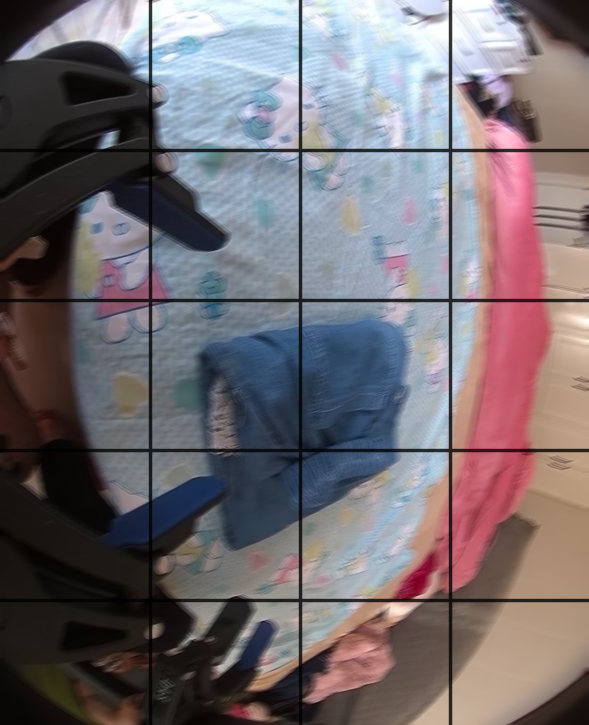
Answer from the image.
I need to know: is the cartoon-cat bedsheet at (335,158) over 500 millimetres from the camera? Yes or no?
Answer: no
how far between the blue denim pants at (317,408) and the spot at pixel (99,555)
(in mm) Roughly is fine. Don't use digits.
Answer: one hundred fifty-two millimetres
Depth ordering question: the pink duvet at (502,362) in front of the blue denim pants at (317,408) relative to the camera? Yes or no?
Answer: no
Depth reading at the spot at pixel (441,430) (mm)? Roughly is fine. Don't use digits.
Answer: four hundred ninety-six millimetres
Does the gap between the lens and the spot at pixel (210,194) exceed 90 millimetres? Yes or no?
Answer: yes
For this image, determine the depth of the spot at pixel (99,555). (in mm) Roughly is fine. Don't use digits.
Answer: forty millimetres
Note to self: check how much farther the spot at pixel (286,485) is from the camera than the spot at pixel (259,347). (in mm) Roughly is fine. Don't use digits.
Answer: twenty-eight millimetres
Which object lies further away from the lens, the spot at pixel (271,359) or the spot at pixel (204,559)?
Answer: the spot at pixel (204,559)
